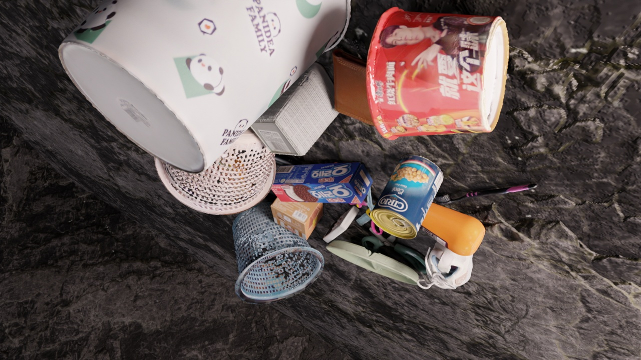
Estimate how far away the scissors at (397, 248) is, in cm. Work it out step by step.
Edges: (361, 239), (425, 267)
Real span across the view ≈ 15.8 cm
Span in pixels = √((425 − 361)² + (267 − 239)²) = 70 px
Focal length ≈ 460 px
Distance from the camera = focal length × real span / span in pixels = 460 × 15.8 / 70 = 103.8 cm
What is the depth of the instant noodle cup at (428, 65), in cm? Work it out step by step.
Edges: (366, 72), (506, 72)
Real span across the view ≈ 14.2 cm
Span in pixels = 506 − 366 = 140 px
Distance from the camera = focal length × real span / span in pixels = 460 × 14.2 / 140 = 46.7 cm
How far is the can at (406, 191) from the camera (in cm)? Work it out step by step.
Edges: (425, 158), (388, 233)
Real span across the view ≈ 13.0 cm
Span in pixels = √((425 − 388)² + (233 − 158)²) = 84 px
Distance from the camera = focal length × real span / span in pixels = 460 × 13.0 / 84 = 71.2 cm
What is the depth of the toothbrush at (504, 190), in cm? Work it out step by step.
Edges: (434, 201), (537, 184)
Real span across the view ≈ 15.5 cm
Span in pixels = √((537 − 434)² + (201 − 184)²) = 104 px
Distance from the camera = focal length × real span / span in pixels = 460 × 15.5 / 104 = 68.6 cm
